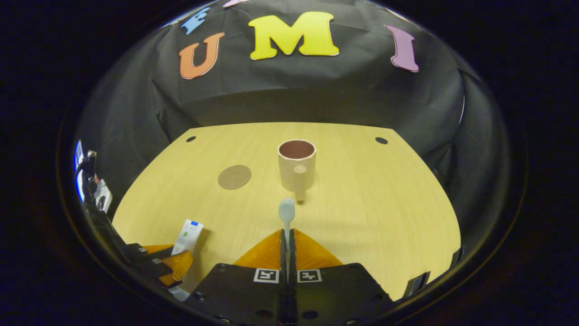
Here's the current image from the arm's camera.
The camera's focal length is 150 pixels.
**Which lies at the greater depth: the cup seen at x=296, y=165 or the coaster seen at x=234, y=177?**
the coaster

**How far off is the toothbrush seen at x=287, y=213 from whoever took this picture? Roughly is fine.**
about 5 in

**Give me the range from the camera to the spot at x=253, y=118. Roughly is fine.**
about 24 in

**Say which is more distant from the camera: the spot at x=205, y=166 or the toothpaste seen at x=190, y=233.**
the spot at x=205, y=166

**Straight-line distance, the cup seen at x=296, y=165 to the coaster seen at x=234, y=177? Roughly is fine.**
about 8 in

